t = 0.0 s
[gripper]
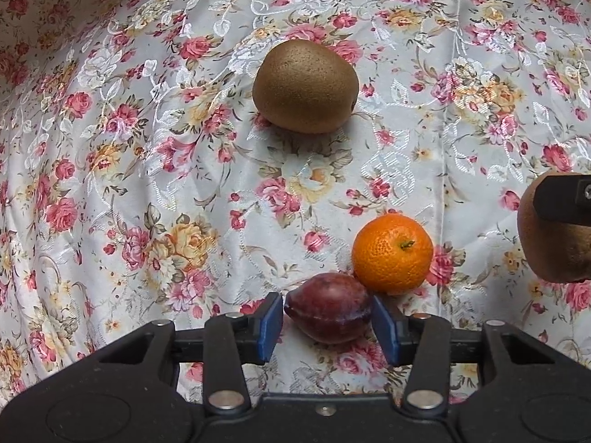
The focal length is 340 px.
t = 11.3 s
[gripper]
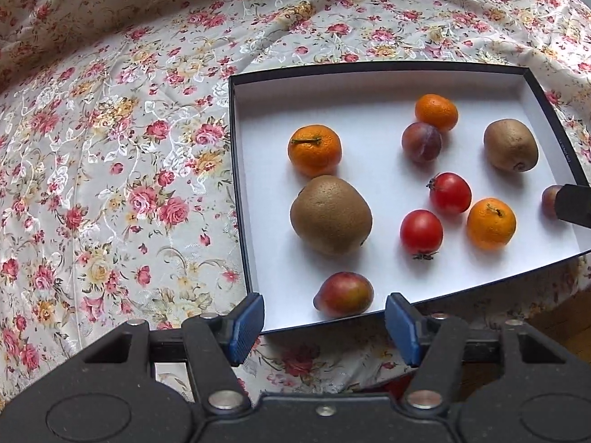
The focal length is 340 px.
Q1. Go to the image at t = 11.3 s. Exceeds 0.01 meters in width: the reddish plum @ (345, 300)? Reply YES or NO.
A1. YES

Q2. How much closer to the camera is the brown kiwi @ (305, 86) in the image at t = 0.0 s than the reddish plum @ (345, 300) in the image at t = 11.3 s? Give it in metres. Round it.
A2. 0.05 meters

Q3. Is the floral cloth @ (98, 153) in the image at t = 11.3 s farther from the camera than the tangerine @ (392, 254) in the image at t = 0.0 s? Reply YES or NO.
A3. YES

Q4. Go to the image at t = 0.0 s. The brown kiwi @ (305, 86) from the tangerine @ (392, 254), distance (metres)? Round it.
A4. ~0.09 meters

